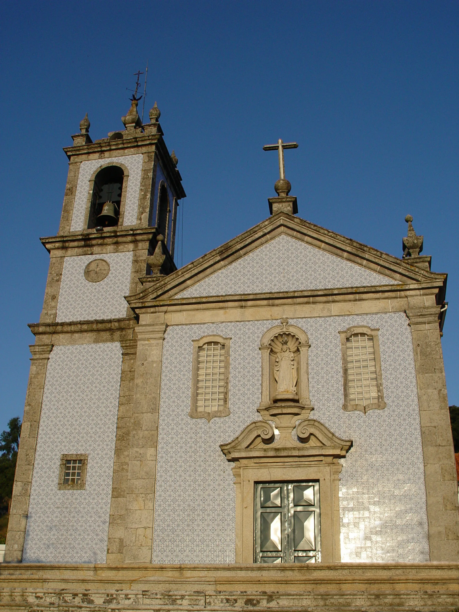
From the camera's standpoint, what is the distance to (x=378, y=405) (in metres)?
12.2

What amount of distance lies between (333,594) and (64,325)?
977 cm

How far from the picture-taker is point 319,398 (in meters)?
12.5

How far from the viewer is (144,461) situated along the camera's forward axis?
12.6 m

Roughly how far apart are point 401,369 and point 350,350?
1.02 m

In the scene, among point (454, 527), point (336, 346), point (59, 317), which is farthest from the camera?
point (59, 317)

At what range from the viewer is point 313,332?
13.1 m

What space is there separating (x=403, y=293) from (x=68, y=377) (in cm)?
720

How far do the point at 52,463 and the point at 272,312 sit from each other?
17.8 feet

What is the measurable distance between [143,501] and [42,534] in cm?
236

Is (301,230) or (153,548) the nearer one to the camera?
(153,548)

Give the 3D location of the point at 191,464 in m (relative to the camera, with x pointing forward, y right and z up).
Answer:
(12.43, -0.70, -2.93)

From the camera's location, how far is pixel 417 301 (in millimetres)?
12930

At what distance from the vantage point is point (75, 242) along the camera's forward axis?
53.5 ft

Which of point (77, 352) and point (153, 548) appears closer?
point (153, 548)

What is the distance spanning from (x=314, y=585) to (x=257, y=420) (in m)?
5.50

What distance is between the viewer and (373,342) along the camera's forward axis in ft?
42.2

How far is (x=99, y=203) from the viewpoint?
691 inches

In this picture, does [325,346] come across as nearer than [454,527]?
No

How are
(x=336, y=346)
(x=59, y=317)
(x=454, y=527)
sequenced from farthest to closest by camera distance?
(x=59, y=317) > (x=336, y=346) > (x=454, y=527)

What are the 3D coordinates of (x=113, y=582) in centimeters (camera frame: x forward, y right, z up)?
(748, -129, -308)

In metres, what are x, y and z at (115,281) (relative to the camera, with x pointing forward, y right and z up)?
(15.52, -2.64, 0.56)

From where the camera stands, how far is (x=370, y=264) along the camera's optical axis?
13.5 meters
